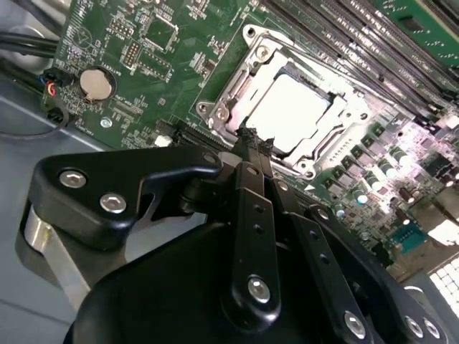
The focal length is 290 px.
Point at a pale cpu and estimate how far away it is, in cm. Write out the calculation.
Location: (295, 111)
Edges: (263, 97), (314, 134)
Span in the image = sqrt((314 - 263)^2 + (134 - 97)^2) = 63 px
Real span ≈ 4.3 cm
Distance from the camera = focal length * real span / span in the image = 290 * 4.3 / 63 = 19.8 cm
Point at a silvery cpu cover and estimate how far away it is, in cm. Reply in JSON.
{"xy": [230, 85], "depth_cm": 18.0}
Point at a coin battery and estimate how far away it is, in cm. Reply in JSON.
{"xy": [96, 82], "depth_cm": 18.0}
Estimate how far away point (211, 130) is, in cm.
19.7
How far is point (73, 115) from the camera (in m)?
0.197
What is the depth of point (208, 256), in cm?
7.5
